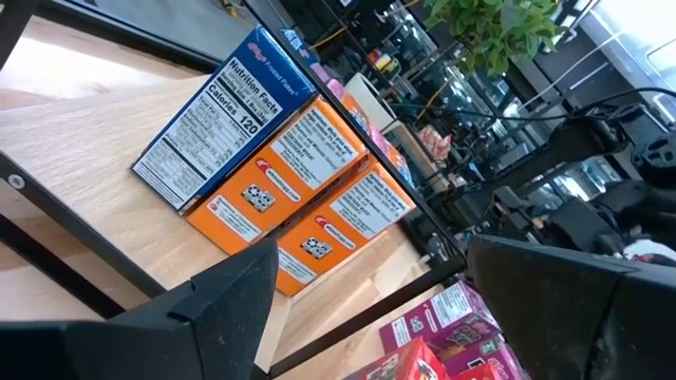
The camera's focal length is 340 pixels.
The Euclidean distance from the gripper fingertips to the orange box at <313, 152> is 87mm.
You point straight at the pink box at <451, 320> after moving 109mm right and 203mm down.
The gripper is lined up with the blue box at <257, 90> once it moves 52mm left and 44mm up.
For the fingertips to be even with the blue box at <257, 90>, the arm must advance 79mm.
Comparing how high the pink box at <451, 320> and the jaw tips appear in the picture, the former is lower.
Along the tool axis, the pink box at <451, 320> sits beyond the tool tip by 202mm.
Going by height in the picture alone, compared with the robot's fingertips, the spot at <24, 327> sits lower.
